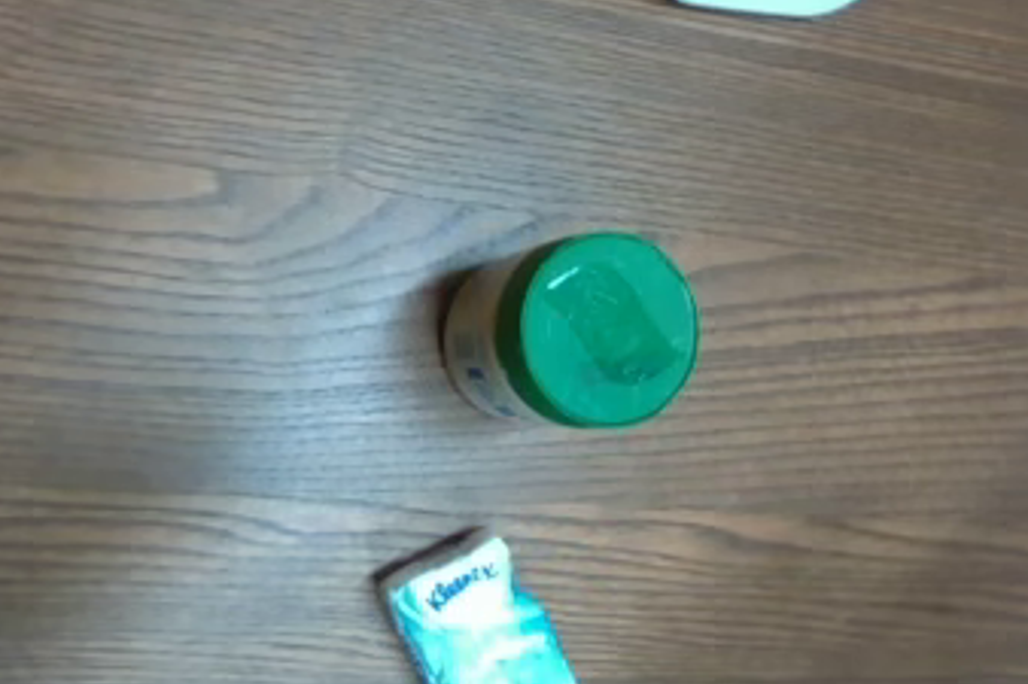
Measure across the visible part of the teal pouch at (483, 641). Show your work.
True size ≈ 5.2 cm
Edges: (421, 672), (544, 613)
Size in pixels = sqrt((544 - 421)^2 + (672 - 613)^2) = 136 px
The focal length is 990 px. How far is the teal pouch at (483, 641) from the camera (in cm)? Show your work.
Distance from the camera = focal length * true size / size in pixels = 990 * 5.2 / 136 = 37.9 cm
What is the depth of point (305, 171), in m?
0.384
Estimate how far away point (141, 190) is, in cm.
36.8
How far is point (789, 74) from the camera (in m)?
0.445
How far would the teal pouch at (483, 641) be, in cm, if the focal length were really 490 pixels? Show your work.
Distance from the camera = focal length * true size / size in pixels = 490 * 5.2 / 136 = 18.7 cm
